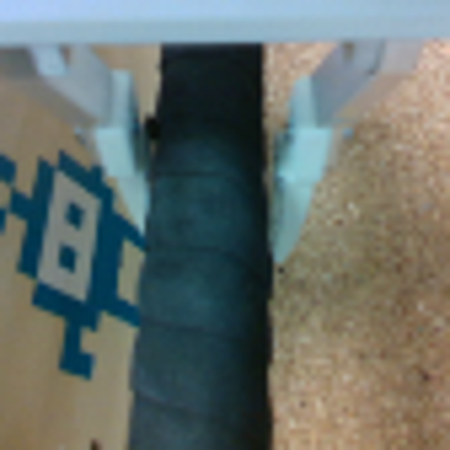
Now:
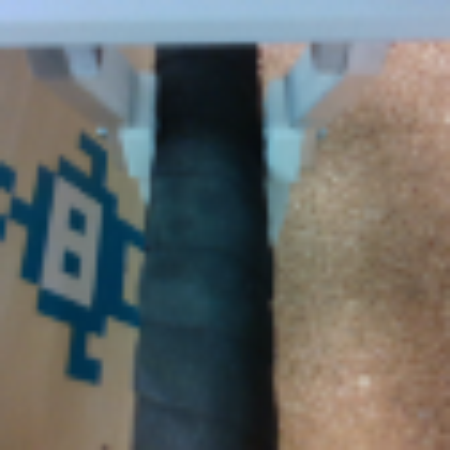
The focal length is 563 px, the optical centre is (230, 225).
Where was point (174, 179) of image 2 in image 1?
moved
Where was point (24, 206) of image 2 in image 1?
moved
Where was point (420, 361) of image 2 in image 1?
out of view
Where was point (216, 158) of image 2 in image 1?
moved
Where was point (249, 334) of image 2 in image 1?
moved
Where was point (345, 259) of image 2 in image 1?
out of view
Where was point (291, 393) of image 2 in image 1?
out of view
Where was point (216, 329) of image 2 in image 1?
moved
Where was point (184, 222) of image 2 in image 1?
moved
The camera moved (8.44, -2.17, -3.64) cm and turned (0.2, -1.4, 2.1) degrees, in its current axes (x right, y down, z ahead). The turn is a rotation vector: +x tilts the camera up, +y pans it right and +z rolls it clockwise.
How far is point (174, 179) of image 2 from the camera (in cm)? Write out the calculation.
Same point in image 1: it moved, so can't triangulate
Estimated depth ≈ 13.8 cm
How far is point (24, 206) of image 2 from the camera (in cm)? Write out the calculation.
Same point in image 1: it moved, so can't triangulate
Estimated depth ≈ 22.5 cm
